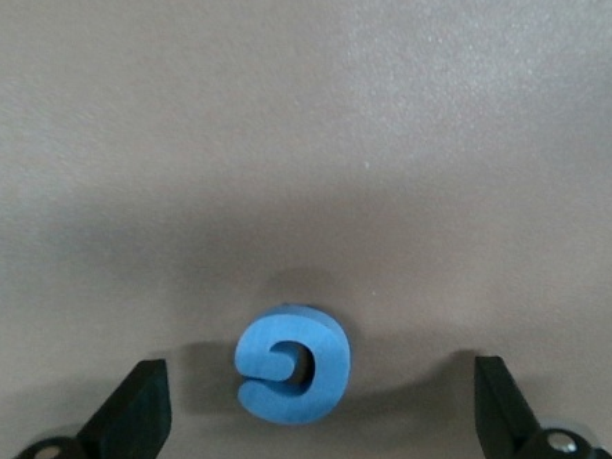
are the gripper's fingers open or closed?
they're open, with a wide gap between them.

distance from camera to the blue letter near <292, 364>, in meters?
0.147 metres

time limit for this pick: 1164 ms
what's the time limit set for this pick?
1164 ms

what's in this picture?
a blue piece shaped like a 9 sits on a plain greyish surface between two black gripper fingers.

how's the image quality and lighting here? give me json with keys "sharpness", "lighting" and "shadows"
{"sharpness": "a bit soft and grainy", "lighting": "dim and uneven, brighter at the top right", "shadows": "soft shadows on the surface"}

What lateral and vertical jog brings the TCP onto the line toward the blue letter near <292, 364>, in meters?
Left: 0.007 metres and up: 0.010 metres

